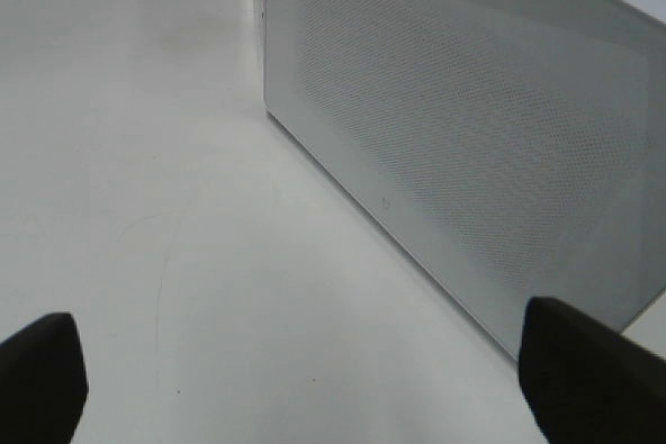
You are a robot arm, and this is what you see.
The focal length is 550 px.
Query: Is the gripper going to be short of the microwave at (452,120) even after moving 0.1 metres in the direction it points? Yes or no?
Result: Yes.
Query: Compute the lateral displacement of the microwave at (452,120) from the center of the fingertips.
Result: 9.2 centimetres right.
